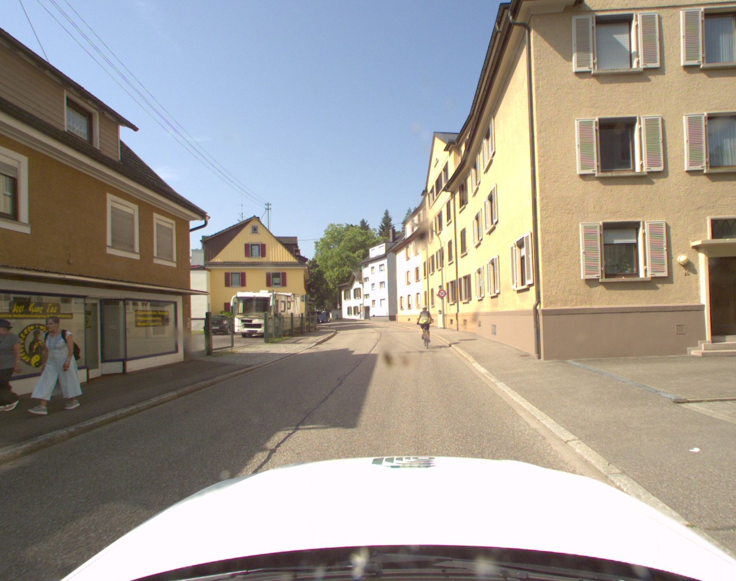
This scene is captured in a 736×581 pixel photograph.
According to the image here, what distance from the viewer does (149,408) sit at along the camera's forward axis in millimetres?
7671

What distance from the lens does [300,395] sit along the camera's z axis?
7.45m

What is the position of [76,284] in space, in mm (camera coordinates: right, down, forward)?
(-6541, -106, 9318)

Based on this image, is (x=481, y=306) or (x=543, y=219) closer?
(x=543, y=219)

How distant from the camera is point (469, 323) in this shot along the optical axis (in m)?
22.4

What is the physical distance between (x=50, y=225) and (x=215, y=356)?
7731 mm

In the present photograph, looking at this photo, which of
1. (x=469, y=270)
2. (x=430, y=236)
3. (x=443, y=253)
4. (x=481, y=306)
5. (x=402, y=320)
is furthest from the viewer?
(x=402, y=320)

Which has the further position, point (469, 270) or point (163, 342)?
point (469, 270)

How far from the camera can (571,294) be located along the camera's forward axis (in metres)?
10.2

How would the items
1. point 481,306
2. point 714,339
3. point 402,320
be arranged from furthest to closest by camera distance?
point 402,320 > point 481,306 > point 714,339

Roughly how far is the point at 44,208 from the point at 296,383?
21.3 feet

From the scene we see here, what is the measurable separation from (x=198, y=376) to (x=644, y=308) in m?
12.3

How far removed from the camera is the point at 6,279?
26.1 feet

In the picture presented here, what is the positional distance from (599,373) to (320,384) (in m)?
6.12

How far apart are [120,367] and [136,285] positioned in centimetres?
244

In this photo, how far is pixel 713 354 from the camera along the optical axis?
9220mm

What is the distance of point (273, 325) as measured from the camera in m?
21.7

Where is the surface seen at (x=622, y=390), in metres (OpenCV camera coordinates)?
(4.48, 1.74, 6.36)

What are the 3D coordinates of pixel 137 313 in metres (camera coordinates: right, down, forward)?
(-6.57, 0.69, 11.64)

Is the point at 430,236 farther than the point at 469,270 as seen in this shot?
Yes

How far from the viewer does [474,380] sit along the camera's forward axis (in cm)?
847

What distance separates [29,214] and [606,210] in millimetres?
13523

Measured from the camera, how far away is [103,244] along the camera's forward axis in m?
10.5
